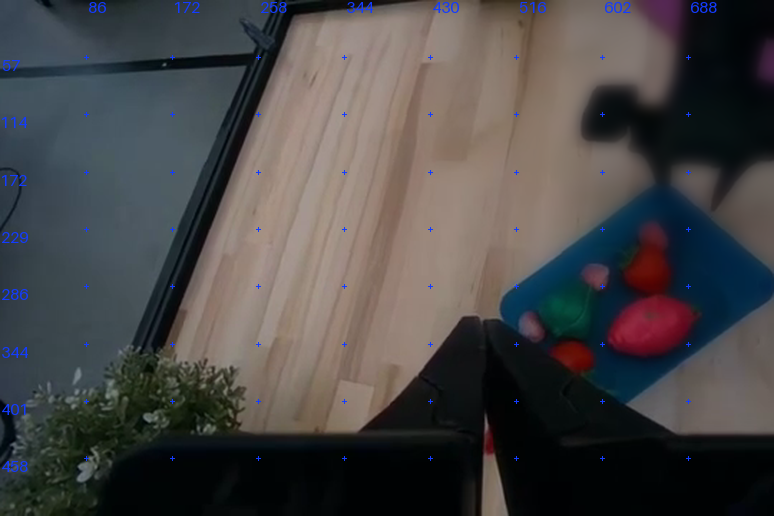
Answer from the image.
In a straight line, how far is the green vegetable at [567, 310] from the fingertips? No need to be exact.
32 cm
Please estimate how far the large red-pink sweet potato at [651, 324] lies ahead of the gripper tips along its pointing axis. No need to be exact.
25 cm
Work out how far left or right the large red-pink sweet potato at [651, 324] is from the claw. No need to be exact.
16 cm to the right
